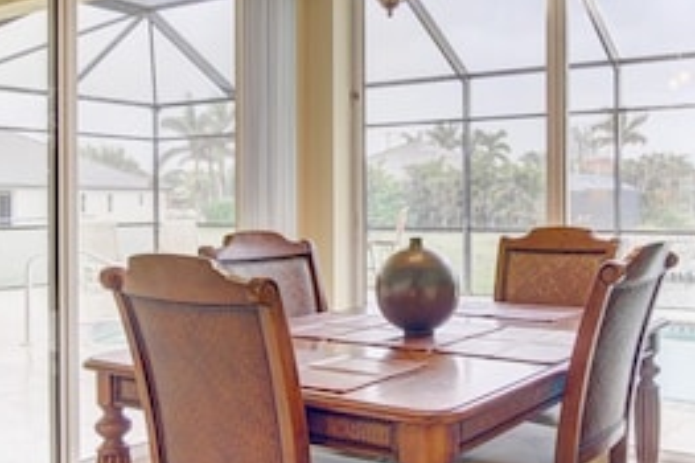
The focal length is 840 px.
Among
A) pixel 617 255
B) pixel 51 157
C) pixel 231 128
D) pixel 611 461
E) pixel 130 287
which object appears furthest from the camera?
pixel 231 128

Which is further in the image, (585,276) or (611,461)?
(585,276)

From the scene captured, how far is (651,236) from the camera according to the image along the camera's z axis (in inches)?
149

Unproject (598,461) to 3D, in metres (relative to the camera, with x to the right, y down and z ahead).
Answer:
(0.67, 0.61, 2.19)

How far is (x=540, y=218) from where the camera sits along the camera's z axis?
13.0ft

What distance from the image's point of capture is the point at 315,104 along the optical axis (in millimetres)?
4677

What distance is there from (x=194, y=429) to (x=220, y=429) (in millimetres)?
91

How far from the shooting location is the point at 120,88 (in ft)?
12.9

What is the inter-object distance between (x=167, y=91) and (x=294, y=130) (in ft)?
2.43

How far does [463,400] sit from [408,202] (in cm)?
283

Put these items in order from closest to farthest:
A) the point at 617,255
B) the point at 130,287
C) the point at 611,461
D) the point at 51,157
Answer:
the point at 130,287 → the point at 611,461 → the point at 617,255 → the point at 51,157

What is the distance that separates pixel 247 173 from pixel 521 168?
1.39 meters

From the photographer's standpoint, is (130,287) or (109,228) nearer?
(130,287)

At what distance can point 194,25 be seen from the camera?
14.0 ft

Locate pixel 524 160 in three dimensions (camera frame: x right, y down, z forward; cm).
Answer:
(88, -35, 406)

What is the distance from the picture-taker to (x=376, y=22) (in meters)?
4.62

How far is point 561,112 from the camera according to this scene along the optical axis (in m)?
3.85

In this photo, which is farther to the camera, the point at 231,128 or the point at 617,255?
the point at 231,128

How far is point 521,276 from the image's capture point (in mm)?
3263

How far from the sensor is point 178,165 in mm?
4207

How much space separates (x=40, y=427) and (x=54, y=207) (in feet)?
3.07

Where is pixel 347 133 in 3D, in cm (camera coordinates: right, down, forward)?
(1, -55, 471)

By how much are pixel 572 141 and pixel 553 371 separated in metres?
2.11
